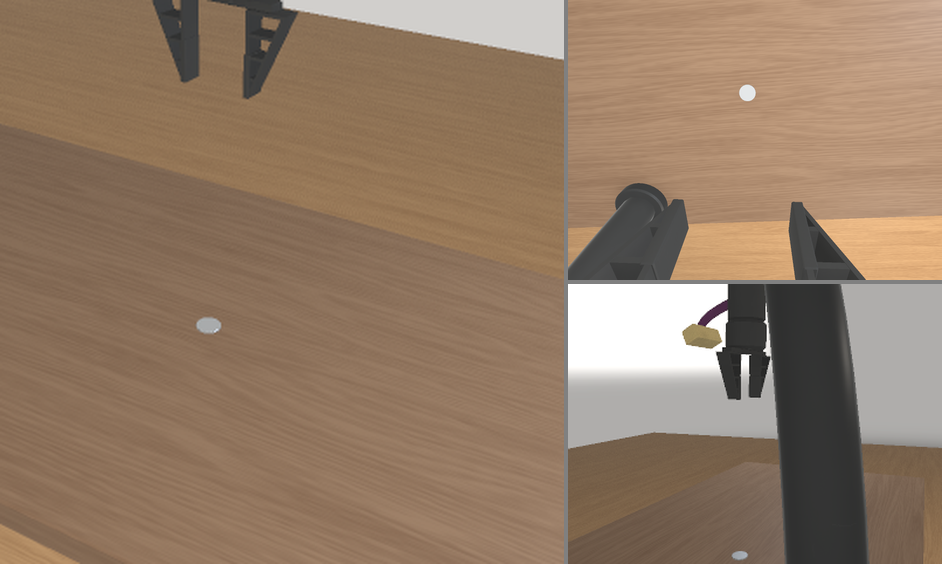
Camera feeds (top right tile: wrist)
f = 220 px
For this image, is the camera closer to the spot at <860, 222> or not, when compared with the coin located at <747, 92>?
No
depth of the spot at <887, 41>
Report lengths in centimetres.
30 centimetres
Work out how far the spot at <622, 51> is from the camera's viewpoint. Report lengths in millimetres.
310 millimetres
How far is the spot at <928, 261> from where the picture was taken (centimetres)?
131 centimetres
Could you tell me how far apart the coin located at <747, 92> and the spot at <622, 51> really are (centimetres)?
19 centimetres
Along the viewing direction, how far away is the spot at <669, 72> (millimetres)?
320 millimetres
